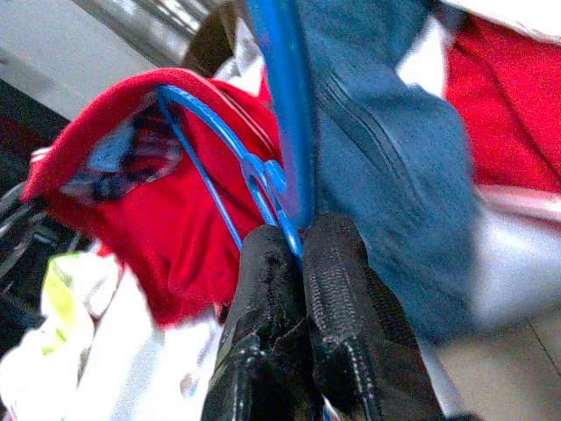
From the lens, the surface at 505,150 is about 0.182 metres away.
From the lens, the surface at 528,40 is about 0.190 metres away.
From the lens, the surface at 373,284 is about 0.066 metres away.
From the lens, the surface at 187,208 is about 0.226 metres away.
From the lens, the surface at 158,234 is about 0.237 metres away.
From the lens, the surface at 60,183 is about 0.208 metres away.
